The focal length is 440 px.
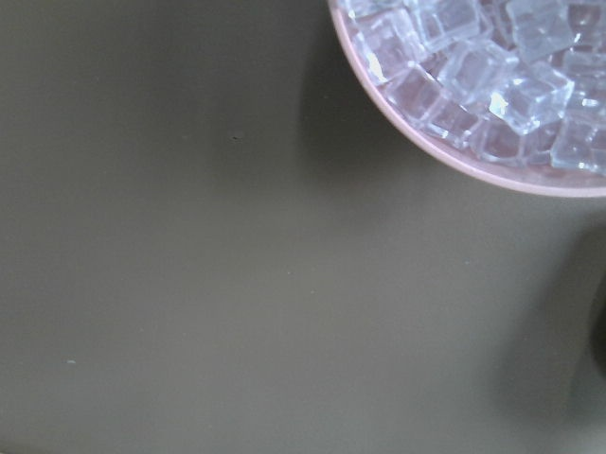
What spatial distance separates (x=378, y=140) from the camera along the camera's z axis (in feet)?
0.89

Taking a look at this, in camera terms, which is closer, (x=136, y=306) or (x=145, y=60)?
(x=145, y=60)

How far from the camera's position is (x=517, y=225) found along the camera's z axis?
267 millimetres

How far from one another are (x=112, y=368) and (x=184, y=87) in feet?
0.67

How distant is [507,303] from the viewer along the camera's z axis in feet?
0.90

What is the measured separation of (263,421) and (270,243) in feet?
0.42

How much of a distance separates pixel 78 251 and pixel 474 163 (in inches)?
10.35

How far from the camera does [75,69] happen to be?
0.29m

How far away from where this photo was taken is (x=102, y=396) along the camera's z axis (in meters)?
0.32

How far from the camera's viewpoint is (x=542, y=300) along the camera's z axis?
0.889ft

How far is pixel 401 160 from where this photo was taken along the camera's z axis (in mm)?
270

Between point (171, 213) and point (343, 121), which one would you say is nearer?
point (343, 121)

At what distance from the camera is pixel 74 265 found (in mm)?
307

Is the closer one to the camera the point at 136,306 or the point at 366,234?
the point at 366,234

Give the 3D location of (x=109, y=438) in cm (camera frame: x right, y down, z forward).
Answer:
(-14.4, 15.8, 32.3)

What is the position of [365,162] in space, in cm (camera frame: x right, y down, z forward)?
(3.8, -4.0, 27.3)

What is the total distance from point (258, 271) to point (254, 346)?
5.3cm

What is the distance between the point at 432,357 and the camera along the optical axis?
28.5cm

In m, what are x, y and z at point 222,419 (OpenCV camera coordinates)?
(-0.057, 0.137, 0.310)

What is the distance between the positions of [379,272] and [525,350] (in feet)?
0.34
